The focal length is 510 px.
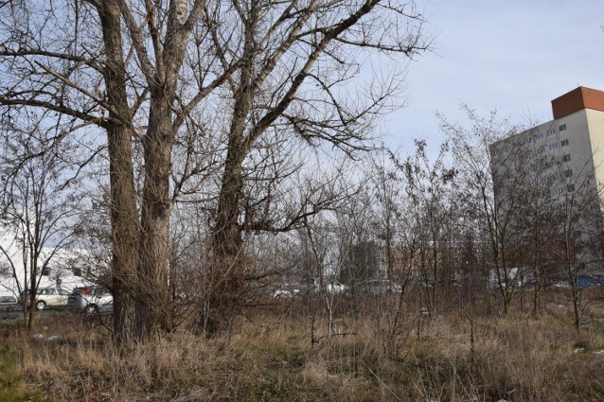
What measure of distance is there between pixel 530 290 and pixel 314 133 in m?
11.2

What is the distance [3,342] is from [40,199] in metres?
4.34

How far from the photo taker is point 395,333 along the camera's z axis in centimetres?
632

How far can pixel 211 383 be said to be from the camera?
5390 mm

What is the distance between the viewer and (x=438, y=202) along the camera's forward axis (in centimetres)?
1308

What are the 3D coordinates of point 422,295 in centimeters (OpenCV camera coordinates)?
(253, 198, 1070)

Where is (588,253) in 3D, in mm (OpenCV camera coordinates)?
(8759, 1622, 15610)

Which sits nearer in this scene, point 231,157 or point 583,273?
point 231,157

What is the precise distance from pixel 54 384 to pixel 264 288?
3.19 m

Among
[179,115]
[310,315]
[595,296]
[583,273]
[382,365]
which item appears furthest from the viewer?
[583,273]

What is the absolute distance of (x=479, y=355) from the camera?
5887 millimetres

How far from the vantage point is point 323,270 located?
8.21 metres

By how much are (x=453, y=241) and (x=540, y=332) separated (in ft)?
22.7

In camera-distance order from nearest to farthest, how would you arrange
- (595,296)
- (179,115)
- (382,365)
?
(382,365)
(179,115)
(595,296)

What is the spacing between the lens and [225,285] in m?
6.85

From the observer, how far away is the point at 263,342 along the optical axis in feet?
24.1

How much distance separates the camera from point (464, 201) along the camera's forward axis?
13.4m

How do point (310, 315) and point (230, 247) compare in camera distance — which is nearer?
point (230, 247)

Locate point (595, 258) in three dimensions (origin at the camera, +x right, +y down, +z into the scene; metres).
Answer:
(8.56, 1.68, 14.87)

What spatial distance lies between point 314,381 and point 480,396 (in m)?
1.63

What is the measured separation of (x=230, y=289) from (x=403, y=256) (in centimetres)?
321

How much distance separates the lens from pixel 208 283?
6590 millimetres

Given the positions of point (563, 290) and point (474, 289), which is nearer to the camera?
point (474, 289)
